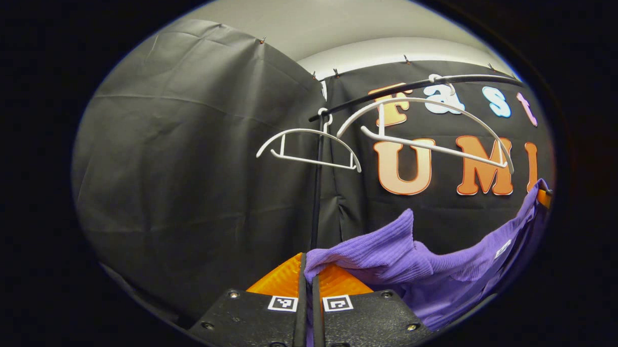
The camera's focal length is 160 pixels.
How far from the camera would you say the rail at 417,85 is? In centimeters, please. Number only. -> 23.0
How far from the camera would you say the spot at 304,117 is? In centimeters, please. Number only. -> 83.8
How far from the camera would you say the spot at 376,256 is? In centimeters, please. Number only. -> 9.2
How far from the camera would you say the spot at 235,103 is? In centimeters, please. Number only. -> 49.9
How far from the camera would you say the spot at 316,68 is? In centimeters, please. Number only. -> 171.5
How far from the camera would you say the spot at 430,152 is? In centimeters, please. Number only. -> 60.3
